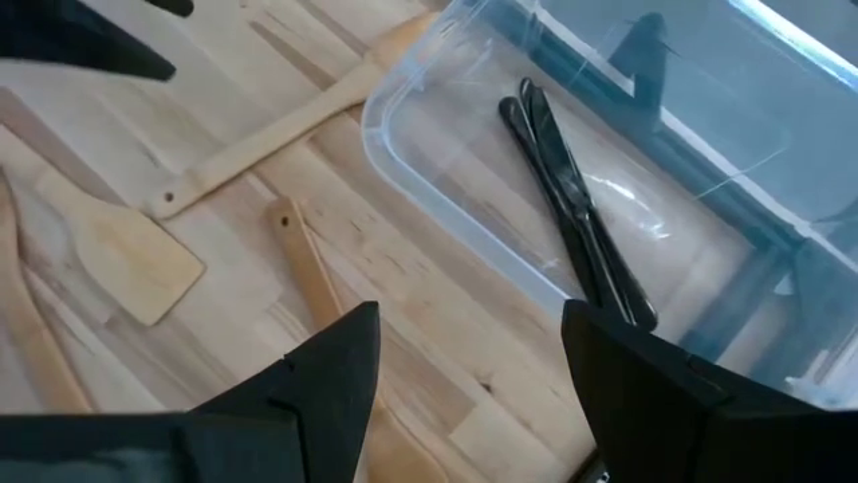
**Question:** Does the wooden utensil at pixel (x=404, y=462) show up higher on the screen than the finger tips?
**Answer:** No.

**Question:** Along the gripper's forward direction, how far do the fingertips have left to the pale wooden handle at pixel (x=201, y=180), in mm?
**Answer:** Still 252 mm.

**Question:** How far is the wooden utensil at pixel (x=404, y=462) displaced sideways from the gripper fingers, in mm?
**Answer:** 35 mm to the left.

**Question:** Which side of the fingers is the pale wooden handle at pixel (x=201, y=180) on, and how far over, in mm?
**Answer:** About 204 mm to the left, I think.

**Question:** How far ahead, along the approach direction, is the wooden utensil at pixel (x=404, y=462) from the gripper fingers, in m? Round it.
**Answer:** The wooden utensil at pixel (x=404, y=462) is 0.15 m ahead.

